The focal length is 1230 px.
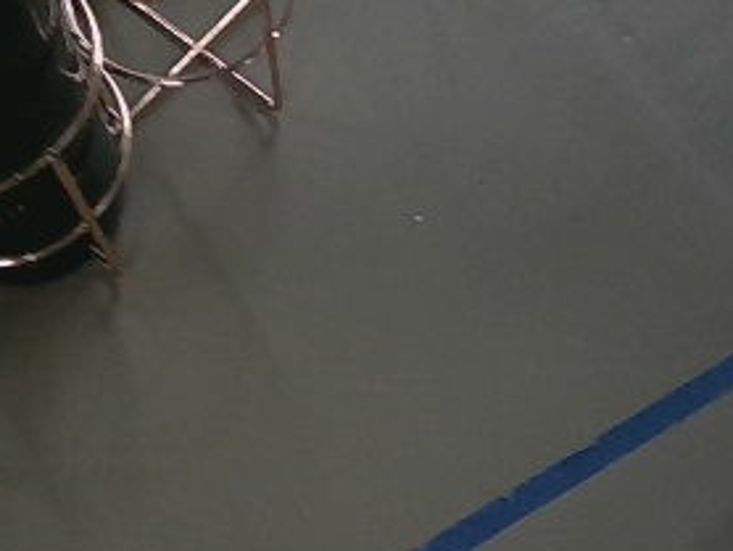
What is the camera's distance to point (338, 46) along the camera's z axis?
0.488 meters

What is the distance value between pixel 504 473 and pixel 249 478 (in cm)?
8.8

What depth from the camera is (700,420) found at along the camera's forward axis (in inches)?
17.42

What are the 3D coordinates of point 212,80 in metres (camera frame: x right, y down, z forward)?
(-0.061, -0.078, 0.481)

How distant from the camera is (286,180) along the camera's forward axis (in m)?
0.468

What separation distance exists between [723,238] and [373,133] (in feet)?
0.444

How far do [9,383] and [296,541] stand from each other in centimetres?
11.7

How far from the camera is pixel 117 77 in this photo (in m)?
0.480

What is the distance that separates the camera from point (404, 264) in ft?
1.504

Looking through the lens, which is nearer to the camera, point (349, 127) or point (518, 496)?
point (518, 496)

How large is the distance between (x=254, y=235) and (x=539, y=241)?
106 millimetres

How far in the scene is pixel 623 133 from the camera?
477 mm

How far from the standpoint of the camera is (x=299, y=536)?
427mm

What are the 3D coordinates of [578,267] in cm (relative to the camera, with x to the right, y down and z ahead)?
(7.7, -0.3, 46.0)

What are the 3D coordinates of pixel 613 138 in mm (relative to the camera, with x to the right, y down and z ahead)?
(94, -53, 476)

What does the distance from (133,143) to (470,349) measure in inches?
5.94

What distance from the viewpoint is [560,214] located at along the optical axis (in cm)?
46.6

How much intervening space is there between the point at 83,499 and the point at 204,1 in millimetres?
203

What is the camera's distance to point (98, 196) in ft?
1.449

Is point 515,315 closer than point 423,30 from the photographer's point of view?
Yes

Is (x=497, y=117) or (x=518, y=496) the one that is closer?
(x=518, y=496)
